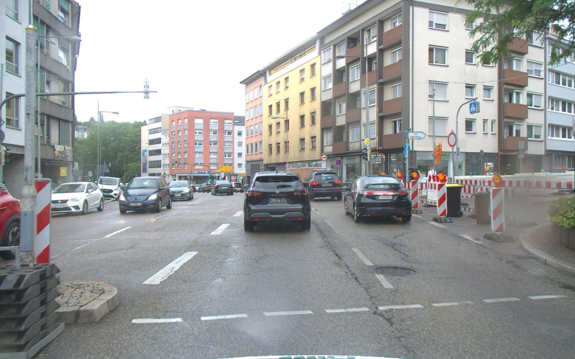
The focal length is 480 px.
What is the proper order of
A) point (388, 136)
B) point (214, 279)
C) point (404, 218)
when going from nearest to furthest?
point (214, 279) < point (404, 218) < point (388, 136)

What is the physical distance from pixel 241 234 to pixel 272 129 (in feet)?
193

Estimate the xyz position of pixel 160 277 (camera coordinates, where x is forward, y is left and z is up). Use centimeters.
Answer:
(727, 199, -145)

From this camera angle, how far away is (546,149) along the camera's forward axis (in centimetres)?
4864

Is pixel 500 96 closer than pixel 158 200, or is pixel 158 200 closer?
pixel 158 200

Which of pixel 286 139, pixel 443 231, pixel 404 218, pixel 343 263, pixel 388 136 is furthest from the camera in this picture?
pixel 286 139

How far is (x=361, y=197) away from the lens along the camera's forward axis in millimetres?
14553

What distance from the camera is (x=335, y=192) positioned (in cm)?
2732

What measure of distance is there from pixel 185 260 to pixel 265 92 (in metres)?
66.4

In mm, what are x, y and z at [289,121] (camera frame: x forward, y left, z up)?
(64316, 328, 6950)

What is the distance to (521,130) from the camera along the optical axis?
46.0 metres

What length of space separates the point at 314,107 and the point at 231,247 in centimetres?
4768

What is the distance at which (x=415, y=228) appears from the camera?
13701 millimetres

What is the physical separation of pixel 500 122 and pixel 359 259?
1579 inches

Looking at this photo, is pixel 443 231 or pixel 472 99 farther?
pixel 472 99

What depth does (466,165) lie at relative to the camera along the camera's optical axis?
43.0 m

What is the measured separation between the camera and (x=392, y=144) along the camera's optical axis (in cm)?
4203

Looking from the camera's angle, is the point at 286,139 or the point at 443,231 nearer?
the point at 443,231

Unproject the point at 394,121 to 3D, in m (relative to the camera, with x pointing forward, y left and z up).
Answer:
(44.18, -9.39, 4.78)

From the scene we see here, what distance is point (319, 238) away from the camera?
1214 cm

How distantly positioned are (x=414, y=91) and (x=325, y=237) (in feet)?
102

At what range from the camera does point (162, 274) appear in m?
7.63

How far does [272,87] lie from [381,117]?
1148 inches
